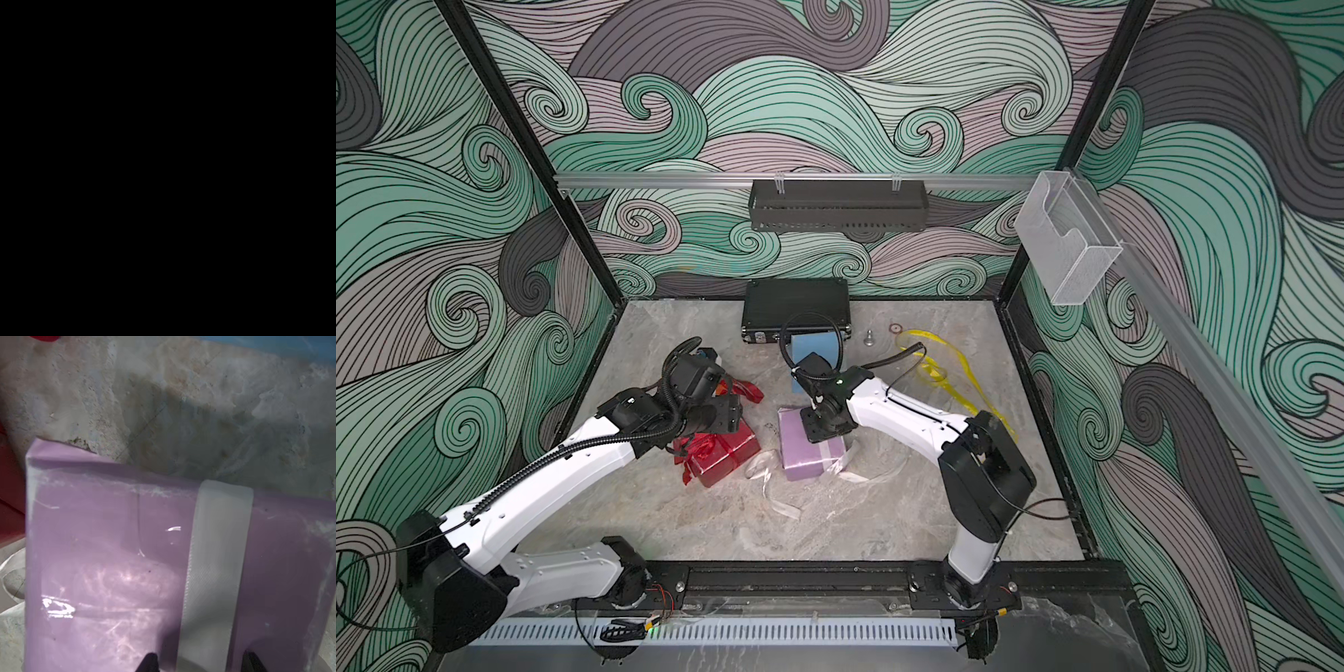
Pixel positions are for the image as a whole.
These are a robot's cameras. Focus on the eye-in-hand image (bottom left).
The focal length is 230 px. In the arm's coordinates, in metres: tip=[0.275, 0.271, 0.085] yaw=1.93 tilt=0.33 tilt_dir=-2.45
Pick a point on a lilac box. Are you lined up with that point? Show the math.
Lilac box: pixel (93, 564)
Going straight down, the gripper lands at: (196, 664)
Gap right in the image ≈ -0.044 m
Gap up in the image ≈ 0.039 m
Image right, in the arm's axes = (cos(yaw), sin(yaw)) = (cos(1.93), sin(1.93)) = (-0.352, 0.936)
Image up, in the arm's axes = (-sin(yaw), cos(yaw)) = (-0.936, -0.352)
Move = gap right × image right + gap up × image up = -0.044 × (-0.352, 0.936) + 0.039 × (-0.936, -0.352) = (-0.021, -0.055) m
Goal = tip + move = (0.275, 0.271) + (-0.021, -0.055) = (0.254, 0.216) m
Distance to move = √((-0.021)² + (-0.055)²) = 0.059 m
Lined up (within 0.02 m)? 0.059 ≥ 0.02, so no
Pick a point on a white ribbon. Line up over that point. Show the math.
White ribbon: pixel (218, 552)
Going straight down, the gripper lands at: (196, 664)
Gap right in the image ≈ 0.008 m
Gap up in the image ≈ 0.045 m
Image right, in the arm's axes = (cos(yaw), sin(yaw)) = (cos(1.93), sin(1.93)) = (-0.352, 0.936)
Image up, in the arm's axes = (-sin(yaw), cos(yaw)) = (-0.936, -0.352)
Move = gap right × image right + gap up × image up = 0.008 × (-0.352, 0.936) + 0.045 × (-0.936, -0.352) = (-0.045, -0.008) m
Goal = tip + move = (0.275, 0.271) + (-0.045, -0.008) = (0.230, 0.263) m
Distance to move = √((-0.045)² + (-0.008)²) = 0.046 m
Lined up before moving (within 0.02 m)? 0.046 ≥ 0.02, so no
